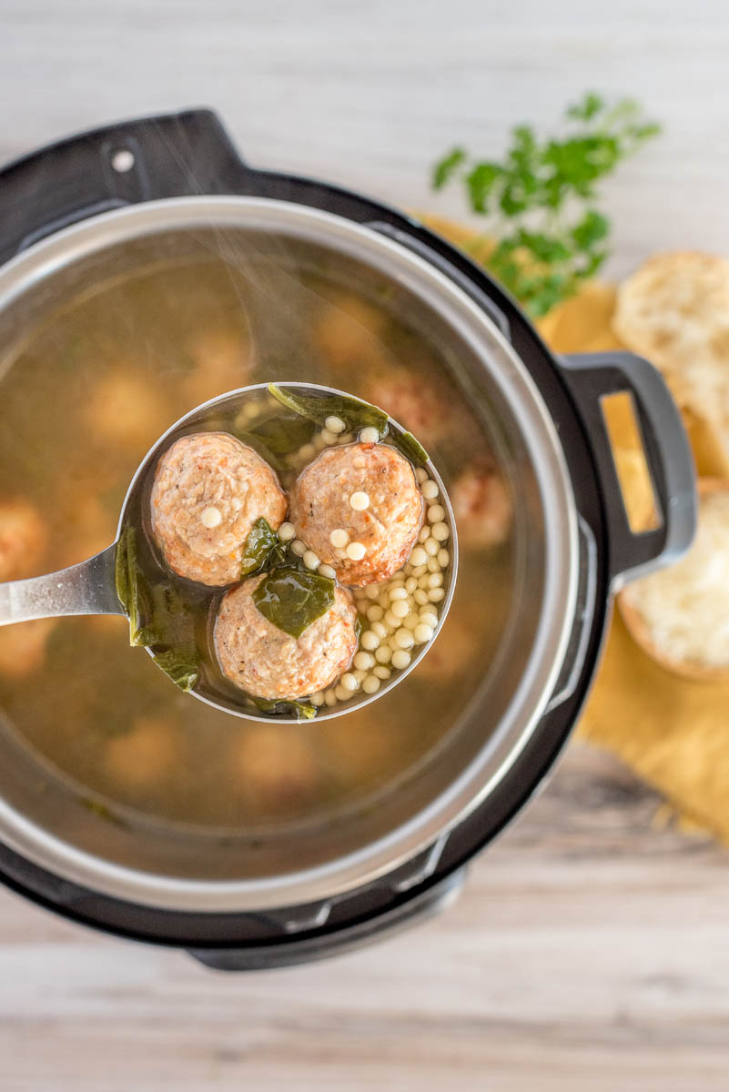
width across the parsley sprig - 81 millimetres
breadth of the meatball seen at <211, 504> - 37 millimetres
farthest of the pot handle seen at <658, 458> and the wilted spinach seen at <333, 409> - The pot handle
range the spinach leaf seen at <158, 613> to the pot handle seen at <658, 458> - 180 millimetres
